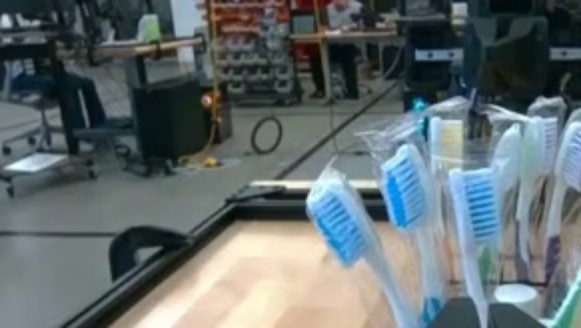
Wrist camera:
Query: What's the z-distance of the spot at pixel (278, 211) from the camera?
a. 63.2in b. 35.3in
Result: b. 35.3in
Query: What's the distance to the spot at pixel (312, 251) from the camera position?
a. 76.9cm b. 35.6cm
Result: a. 76.9cm
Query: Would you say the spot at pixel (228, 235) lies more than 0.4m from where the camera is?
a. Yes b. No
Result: a. Yes
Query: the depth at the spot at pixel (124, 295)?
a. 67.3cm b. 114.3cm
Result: a. 67.3cm
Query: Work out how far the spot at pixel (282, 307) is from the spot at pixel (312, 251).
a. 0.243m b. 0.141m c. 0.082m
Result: b. 0.141m
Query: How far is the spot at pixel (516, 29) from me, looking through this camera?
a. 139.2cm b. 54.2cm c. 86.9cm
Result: b. 54.2cm
